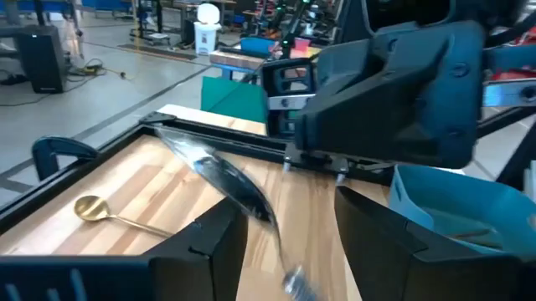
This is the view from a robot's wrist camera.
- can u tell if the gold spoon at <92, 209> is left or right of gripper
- left
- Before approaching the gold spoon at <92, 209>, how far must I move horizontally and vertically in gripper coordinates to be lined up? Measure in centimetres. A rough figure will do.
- left by 25 centimetres, down by 14 centimetres
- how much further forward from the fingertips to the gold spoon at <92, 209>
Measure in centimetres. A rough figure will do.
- 21 centimetres
